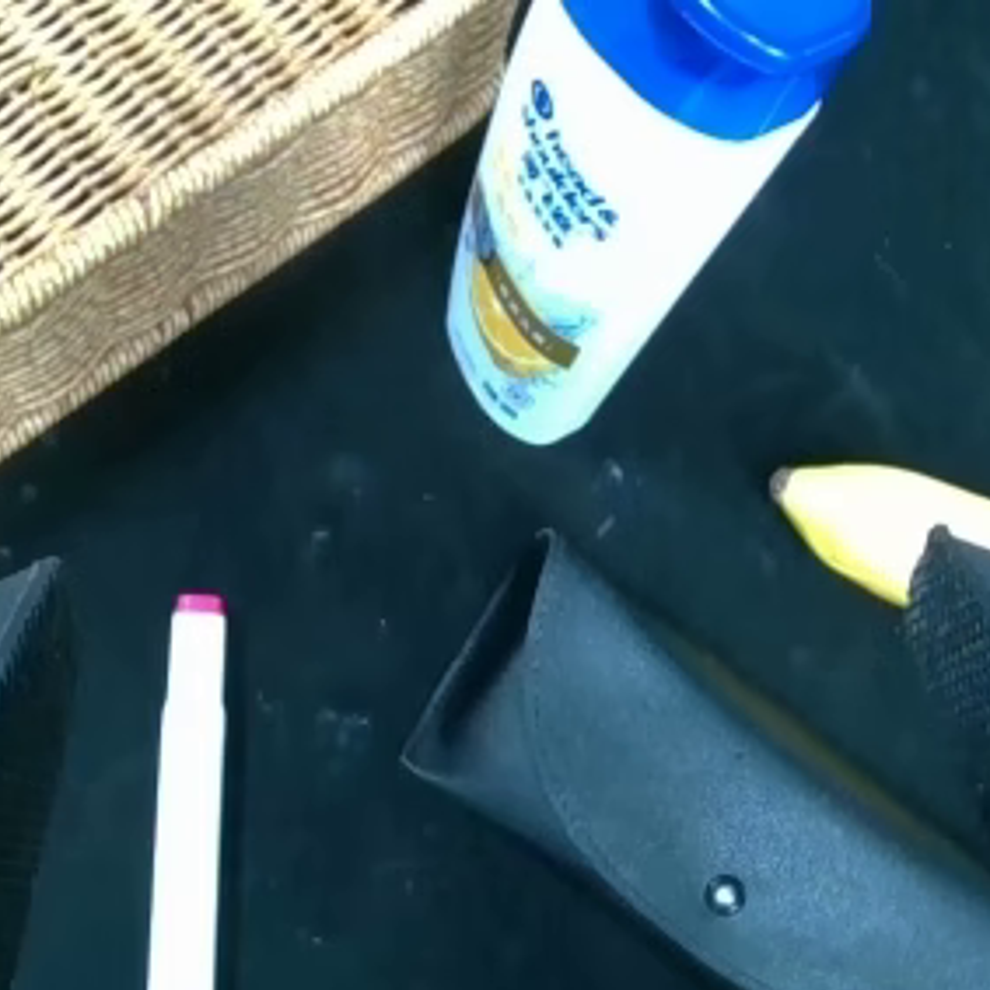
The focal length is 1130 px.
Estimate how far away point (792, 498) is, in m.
0.310
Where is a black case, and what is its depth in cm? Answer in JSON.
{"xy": [757, 841], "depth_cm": 27.1}
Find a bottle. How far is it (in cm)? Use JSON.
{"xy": [617, 194], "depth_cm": 20.5}
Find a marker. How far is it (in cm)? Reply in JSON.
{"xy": [180, 900], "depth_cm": 28.1}
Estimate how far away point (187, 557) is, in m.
0.306
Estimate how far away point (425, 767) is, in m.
0.295
